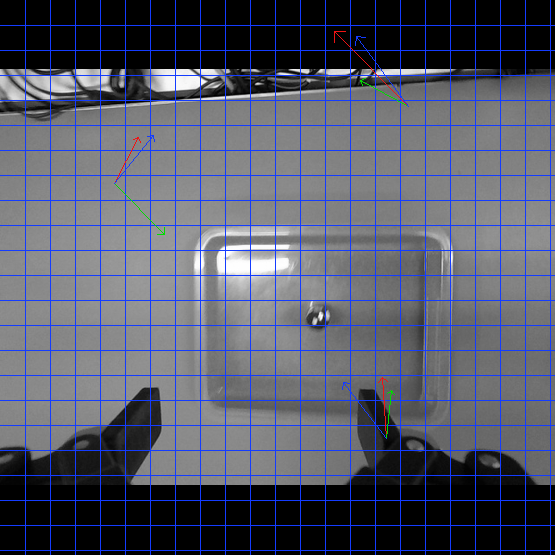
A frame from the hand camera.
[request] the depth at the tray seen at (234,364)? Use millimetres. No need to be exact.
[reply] 481 mm.
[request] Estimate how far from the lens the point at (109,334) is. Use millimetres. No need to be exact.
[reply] 496 mm.
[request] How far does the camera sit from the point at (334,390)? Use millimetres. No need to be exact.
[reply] 468 mm.
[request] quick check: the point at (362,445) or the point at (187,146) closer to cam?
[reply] The point at (362,445).
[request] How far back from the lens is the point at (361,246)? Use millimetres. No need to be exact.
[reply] 455 mm.
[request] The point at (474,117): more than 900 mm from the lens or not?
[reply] No.
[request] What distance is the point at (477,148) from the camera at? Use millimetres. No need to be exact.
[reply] 437 mm.
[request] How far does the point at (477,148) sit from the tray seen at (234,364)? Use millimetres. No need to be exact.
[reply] 440 mm.
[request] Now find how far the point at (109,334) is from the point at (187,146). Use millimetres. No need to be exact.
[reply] 298 mm.
